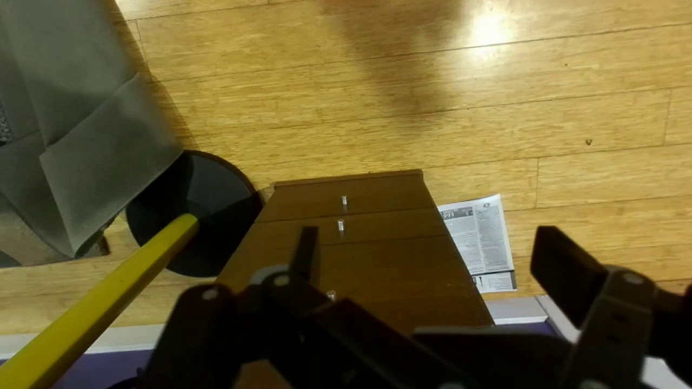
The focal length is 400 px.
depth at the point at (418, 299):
47.8cm
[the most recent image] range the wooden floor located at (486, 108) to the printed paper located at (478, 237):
33.4cm
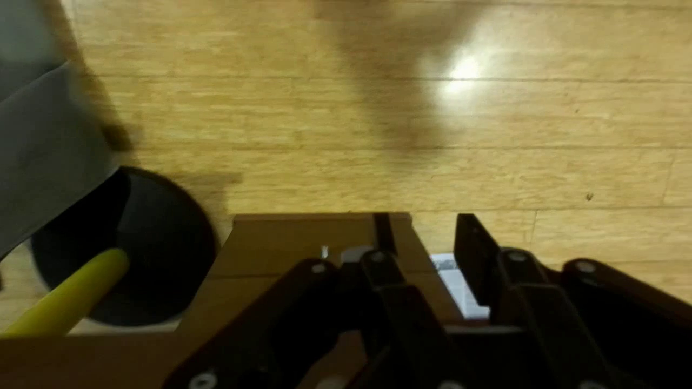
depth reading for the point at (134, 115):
76.0cm
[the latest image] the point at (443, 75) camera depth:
78.2cm
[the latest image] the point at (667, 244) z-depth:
94.1cm
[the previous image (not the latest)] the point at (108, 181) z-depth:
83.8cm
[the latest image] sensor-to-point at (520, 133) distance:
83.1cm
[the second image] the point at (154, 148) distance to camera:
78.1cm
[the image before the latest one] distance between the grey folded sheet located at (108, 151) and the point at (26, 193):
20.6cm
